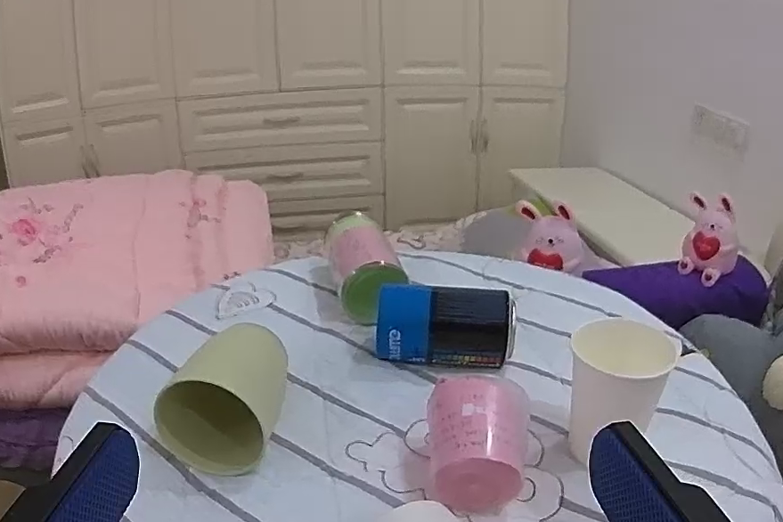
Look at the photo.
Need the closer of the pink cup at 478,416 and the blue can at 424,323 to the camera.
The pink cup

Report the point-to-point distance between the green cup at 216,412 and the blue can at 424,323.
17 cm

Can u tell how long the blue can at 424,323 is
11 cm

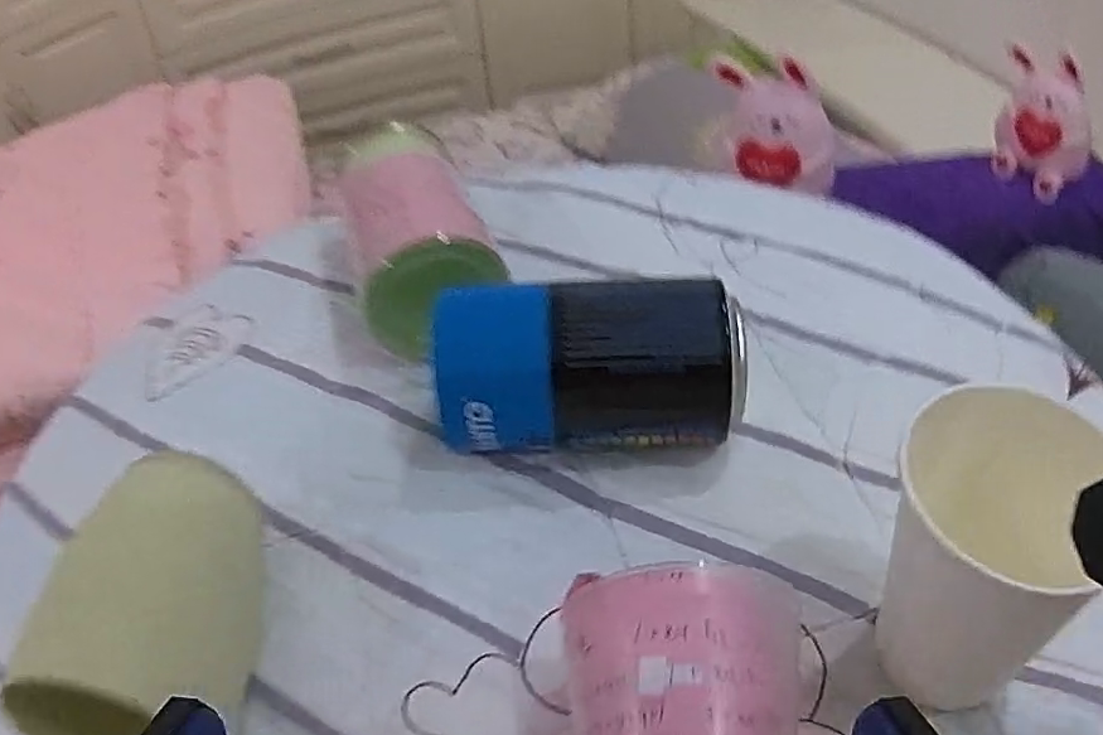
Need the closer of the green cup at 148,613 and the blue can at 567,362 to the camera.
The green cup

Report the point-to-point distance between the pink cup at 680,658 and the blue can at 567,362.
12 cm

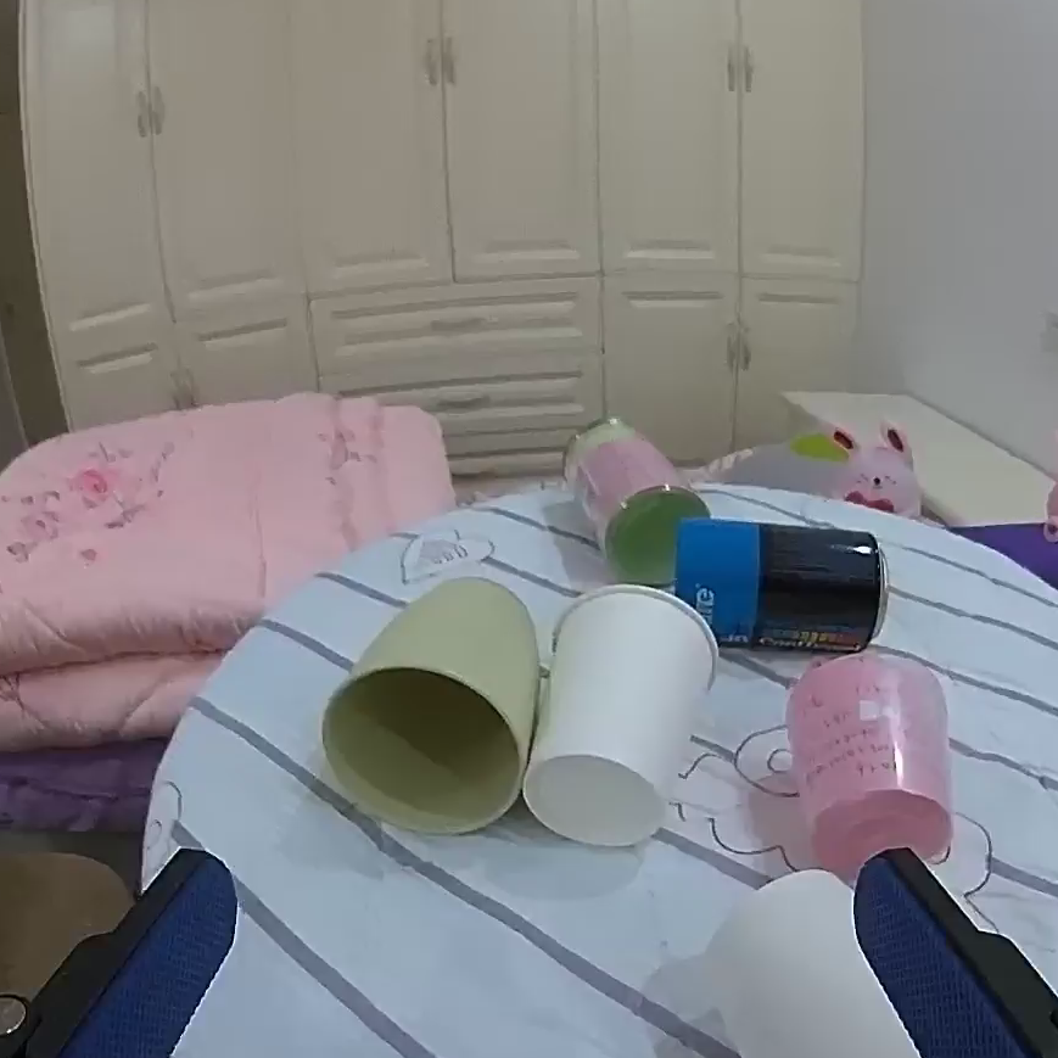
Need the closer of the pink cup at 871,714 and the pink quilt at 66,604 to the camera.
The pink cup

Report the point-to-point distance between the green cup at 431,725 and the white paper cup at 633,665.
10 cm

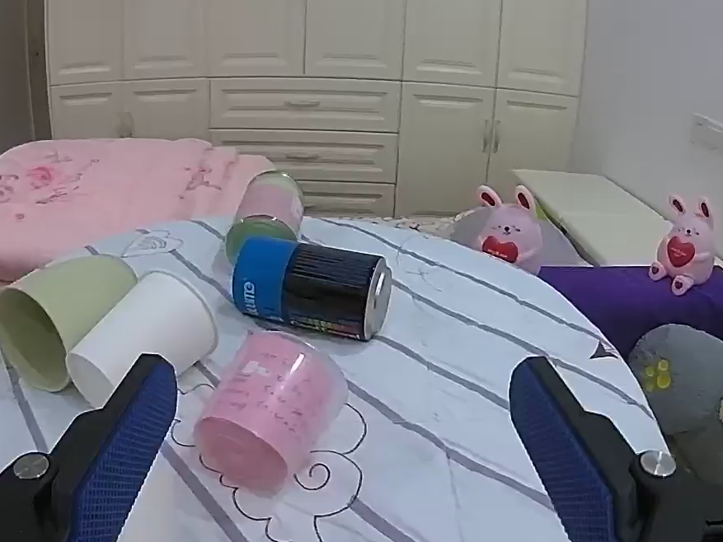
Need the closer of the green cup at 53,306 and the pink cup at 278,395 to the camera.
The pink cup

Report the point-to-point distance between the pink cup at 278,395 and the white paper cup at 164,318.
10 cm

